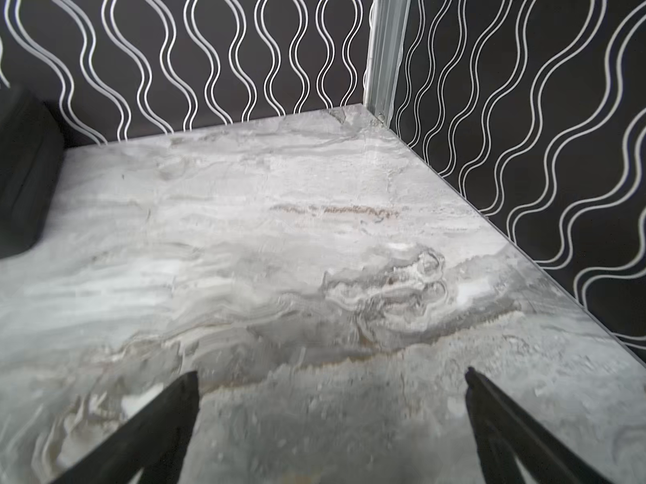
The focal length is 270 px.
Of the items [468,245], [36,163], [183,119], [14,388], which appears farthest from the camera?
[183,119]

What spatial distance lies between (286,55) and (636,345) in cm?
49.6

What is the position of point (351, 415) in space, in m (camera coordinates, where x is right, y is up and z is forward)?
(0.017, -0.093, 0.157)

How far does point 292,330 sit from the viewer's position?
190 millimetres

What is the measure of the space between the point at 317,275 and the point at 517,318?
0.15 metres

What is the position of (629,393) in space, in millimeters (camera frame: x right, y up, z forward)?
(193, -89, 163)

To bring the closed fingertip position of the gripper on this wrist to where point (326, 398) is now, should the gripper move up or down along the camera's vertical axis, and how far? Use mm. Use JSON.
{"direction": "down", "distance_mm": 38}

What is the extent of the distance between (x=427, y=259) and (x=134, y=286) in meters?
0.23

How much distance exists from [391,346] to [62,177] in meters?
0.37

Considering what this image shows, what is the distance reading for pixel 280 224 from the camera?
10.11 inches

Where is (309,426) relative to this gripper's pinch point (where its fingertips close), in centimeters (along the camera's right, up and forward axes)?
(-1.2, -4.7, 5.8)

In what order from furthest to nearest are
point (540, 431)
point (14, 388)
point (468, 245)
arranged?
1. point (468, 245)
2. point (14, 388)
3. point (540, 431)

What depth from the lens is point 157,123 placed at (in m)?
0.39

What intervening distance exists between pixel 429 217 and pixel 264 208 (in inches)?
6.52

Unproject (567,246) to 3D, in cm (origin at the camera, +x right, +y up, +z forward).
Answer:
(19.5, -0.3, 20.7)

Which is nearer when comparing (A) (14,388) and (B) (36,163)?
(A) (14,388)

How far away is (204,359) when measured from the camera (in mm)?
177

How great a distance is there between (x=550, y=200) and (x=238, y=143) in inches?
13.27

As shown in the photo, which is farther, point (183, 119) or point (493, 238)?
point (183, 119)

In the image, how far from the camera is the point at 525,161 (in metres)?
0.22

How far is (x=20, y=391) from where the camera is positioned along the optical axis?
16.6 cm

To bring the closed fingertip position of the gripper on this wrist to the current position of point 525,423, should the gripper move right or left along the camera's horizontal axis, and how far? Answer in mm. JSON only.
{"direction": "right", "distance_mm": 48}

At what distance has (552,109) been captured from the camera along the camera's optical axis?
7.60 inches

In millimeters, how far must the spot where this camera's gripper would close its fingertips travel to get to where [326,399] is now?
76

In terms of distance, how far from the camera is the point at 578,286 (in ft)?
0.68

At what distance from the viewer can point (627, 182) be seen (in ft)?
0.54

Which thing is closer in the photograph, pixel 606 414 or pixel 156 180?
pixel 606 414
